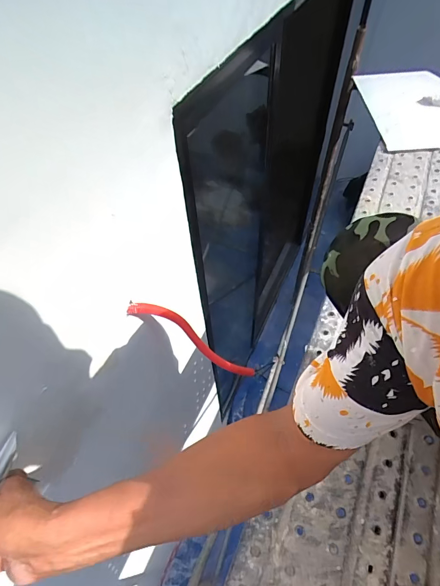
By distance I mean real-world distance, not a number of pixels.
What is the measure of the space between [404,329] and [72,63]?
57.1cm

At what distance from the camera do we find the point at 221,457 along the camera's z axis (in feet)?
1.146

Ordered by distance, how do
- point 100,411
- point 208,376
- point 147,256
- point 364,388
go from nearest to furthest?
1. point 364,388
2. point 100,411
3. point 147,256
4. point 208,376

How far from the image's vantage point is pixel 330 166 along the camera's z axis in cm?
202.3

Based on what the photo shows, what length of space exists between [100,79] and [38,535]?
60.0 centimetres

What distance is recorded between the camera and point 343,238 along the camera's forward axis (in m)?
0.356

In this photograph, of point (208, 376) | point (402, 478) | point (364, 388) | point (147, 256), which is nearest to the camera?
point (364, 388)

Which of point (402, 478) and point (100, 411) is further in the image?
point (100, 411)

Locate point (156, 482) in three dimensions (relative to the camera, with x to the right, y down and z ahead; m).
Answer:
(-0.062, 0.185, 0.332)

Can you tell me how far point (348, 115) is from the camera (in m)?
1.791

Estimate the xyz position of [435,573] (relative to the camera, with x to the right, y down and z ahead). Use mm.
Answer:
(307, 401, 486)

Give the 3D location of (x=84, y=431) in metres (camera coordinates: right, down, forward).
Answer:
(-0.250, 0.255, 0.628)

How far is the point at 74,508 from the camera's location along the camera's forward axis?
1.011 feet

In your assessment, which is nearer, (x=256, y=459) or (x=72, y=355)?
(x=256, y=459)

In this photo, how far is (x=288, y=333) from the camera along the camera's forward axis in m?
1.708

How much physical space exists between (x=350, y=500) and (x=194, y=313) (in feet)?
2.227

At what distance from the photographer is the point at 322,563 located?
1.643ft

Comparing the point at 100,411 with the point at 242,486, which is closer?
the point at 242,486

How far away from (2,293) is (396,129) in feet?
4.886

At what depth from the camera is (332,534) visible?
0.523m

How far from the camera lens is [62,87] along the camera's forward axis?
1.826 ft

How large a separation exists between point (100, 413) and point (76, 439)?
6.0 centimetres

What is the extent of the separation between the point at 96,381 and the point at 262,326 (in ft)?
7.578
